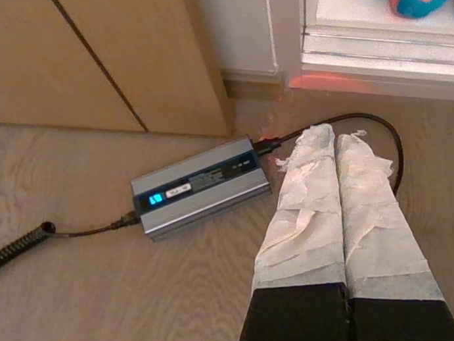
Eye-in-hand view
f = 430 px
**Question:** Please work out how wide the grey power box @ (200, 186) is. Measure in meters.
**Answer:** Best guess: 0.107m.

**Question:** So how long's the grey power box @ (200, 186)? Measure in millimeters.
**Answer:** About 218mm.

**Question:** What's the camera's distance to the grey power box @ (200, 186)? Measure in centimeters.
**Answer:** That's 72.7cm.

